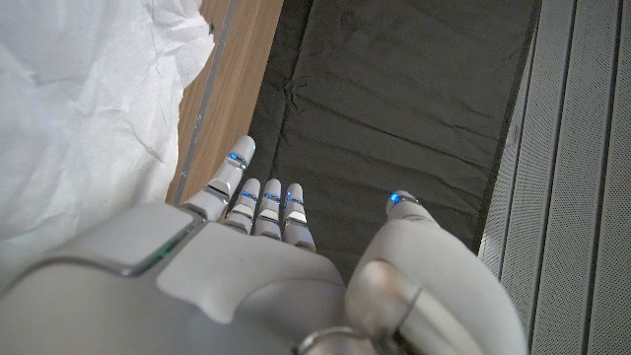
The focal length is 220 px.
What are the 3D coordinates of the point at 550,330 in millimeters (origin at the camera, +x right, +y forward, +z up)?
(1154, 1055, -660)

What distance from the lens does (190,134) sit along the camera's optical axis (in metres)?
0.242

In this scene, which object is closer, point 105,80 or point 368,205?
point 105,80

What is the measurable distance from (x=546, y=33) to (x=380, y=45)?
1.525m

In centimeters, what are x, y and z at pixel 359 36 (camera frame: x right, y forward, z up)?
(15.0, 68.0, 41.9)

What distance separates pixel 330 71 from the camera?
662mm

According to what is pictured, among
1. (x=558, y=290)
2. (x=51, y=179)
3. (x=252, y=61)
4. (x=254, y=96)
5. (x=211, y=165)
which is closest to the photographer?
(x=51, y=179)

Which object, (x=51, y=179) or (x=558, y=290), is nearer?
(x=51, y=179)

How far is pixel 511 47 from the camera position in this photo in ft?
2.564

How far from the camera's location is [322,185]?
2.145 ft

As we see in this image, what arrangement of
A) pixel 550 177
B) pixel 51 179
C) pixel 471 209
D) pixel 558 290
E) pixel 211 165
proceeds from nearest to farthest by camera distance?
pixel 51 179 → pixel 211 165 → pixel 471 209 → pixel 558 290 → pixel 550 177

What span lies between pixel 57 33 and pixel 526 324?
179.8cm

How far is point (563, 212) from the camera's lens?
110.7 cm

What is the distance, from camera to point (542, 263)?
114.5cm

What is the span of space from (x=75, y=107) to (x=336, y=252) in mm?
633

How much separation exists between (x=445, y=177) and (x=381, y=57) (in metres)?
0.429

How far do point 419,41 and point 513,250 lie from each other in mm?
1291

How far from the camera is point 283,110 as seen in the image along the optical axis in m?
0.624

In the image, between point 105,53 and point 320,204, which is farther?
point 320,204

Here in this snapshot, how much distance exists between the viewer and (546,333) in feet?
3.505

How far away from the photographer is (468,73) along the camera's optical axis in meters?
0.759

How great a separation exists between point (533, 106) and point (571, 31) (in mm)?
400

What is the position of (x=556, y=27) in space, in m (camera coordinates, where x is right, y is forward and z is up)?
(1.498, 1.336, 0.878)
